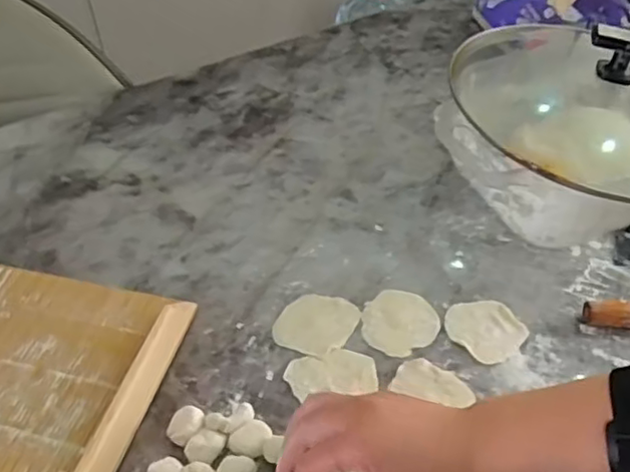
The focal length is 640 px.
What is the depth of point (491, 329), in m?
0.603
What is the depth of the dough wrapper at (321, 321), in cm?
59.3
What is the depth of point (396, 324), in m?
0.600
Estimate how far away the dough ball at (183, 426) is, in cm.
51.3
